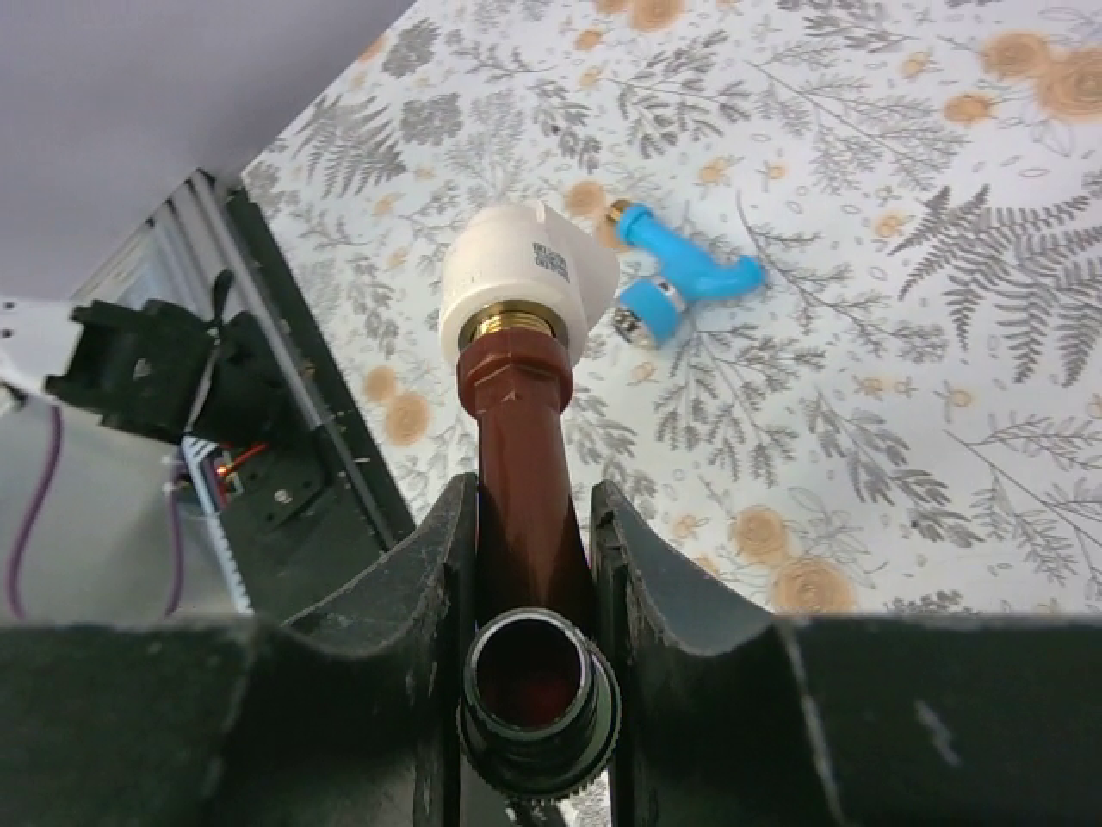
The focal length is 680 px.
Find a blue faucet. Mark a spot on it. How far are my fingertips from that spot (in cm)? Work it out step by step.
Where the fingertips would meet: at (538, 495), depth ≈ 14.9 cm
Blue faucet: at (651, 302), depth ≈ 39.1 cm
Forward = object depth - fingertip depth = 39.1 - 14.9 = 24.2 cm
Right of the fingertips ≈ 6.2 cm
Down from the fingertips ≈ -8.3 cm
Straight-line distance = √(forward² + right² + down²) = √(24.2² + 6.2² + (-8.3)²) = 26.3 cm
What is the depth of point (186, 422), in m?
0.440
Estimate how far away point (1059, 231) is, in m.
0.345
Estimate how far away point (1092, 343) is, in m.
0.326
